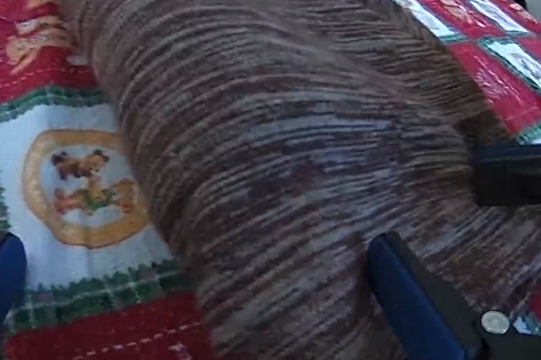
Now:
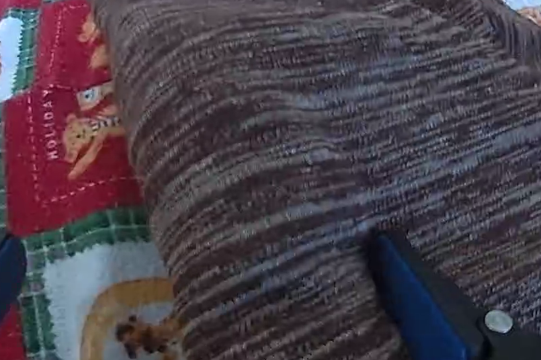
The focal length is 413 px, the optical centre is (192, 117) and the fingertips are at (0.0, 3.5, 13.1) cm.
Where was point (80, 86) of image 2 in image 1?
[19, 19]
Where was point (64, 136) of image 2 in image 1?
[6, 49]
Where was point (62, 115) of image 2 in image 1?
[5, 36]
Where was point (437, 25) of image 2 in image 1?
out of view
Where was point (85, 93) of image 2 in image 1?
[23, 23]
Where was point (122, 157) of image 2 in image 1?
[56, 57]
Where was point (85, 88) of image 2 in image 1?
[24, 20]
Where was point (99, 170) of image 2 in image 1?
[37, 65]
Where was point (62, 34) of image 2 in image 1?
out of view
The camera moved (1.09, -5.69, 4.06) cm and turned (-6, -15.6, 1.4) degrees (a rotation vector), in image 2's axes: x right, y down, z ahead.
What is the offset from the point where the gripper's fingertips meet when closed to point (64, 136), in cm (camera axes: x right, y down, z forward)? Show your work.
Match in image 1: (6, 49)
Lens distortion: significant, but it mostly cancels in the depth
Corrected for the turn = (6, 49) rotated by (6, 15.6, -1.4) degrees = (125, 14)
Shift in y = 14 − 136 = -122 px
Pixels from centre = 14 − 117 = -103 px
Depth = (focal length × move down − pixels from centre × move ahead) ÷ shift = (413 × (-5.69) − (-103) × 4.06) ÷ (-122) = (-2349.97 − (-418.18)) ÷ (-122) = -1931.79 ÷ (-122) = 15.8 cm
Right of the camera ≈ -5.1 cm
Down from the camera ≈ 0.8 cm
From the fingertips = (right, down, depth) − fingertips = (-5.1, 0.8, 15.8) − (0.0, 3.5, 13.1) = (-5.1, -2.7, 2.7) cm
Between the fingers? no
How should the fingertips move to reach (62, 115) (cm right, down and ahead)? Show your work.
Match in image 1: (5, 36)
Lens distortion: significant, but it mostly cancels in the depth
Corrected for the turn = (5, 36) rotated by (6, 15.6, -1.4) degrees = (123, 1)
Shift in y = 1 − 115 = -114 px
Pixels from centre = 1 − 117 = -116 px
Depth = (focal length × move down − pixels from centre × move ahead) ÷ shift = (413 × (-5.69) − (-116) × 4.06) ÷ (-114) = (-2349.97 − (-470.96)) ÷ (-114) = -1879.01 ÷ (-114) = 16.5 cm
Right of the camera = (x − centre x) × depth ÷ focal length = (62 − 192) × 16.5 ÷ 413 = -5.2 cm
Down from the camera = (y − centre y) × depth ÷ focal length = (115 − 117) × 16.5 ÷ 413 = -0.1 cm
From the fingertips = (right, down, depth) − fingertips = (-5.2, -0.1, 16.5) − (0.0, 3.5, 13.1) = (-5.2, -3.6, 3.4) cm
Between the fingers? no
